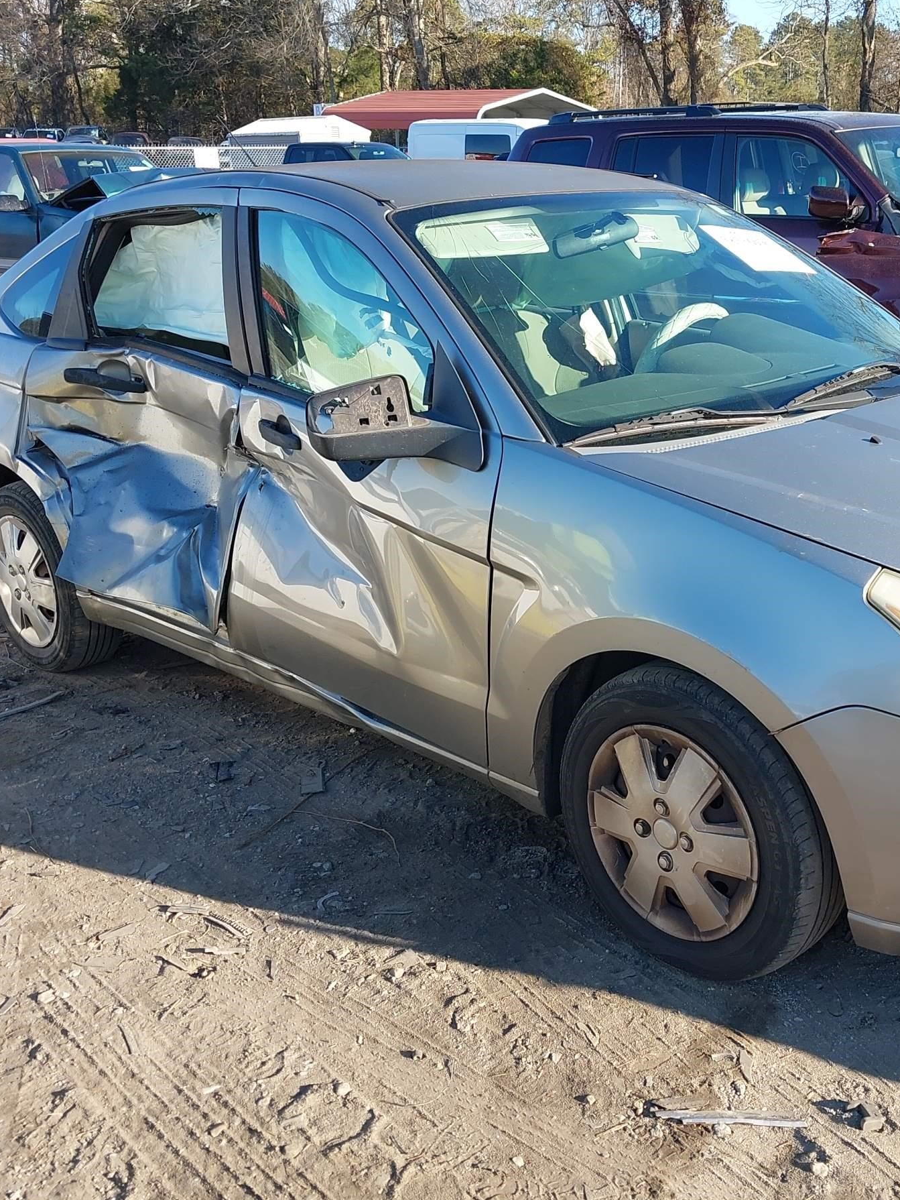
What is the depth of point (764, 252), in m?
4.254
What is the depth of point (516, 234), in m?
3.729
